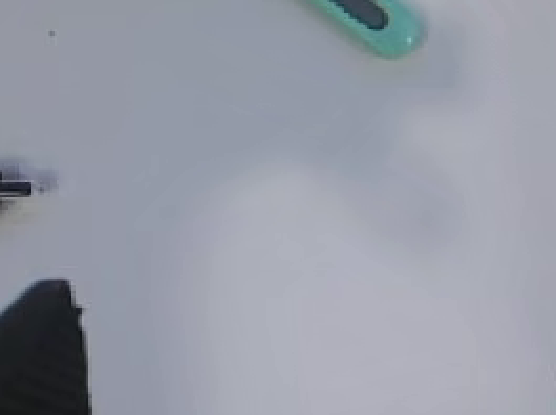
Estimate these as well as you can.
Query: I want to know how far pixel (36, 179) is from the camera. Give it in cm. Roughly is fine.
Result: 29 centimeters
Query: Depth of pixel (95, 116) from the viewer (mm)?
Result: 290 millimeters
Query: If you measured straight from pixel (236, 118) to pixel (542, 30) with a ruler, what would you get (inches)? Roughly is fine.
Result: 4 inches
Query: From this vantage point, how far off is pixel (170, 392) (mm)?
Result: 293 millimeters
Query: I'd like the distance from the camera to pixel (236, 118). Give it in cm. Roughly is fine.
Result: 29 centimeters
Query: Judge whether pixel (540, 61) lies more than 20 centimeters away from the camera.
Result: yes
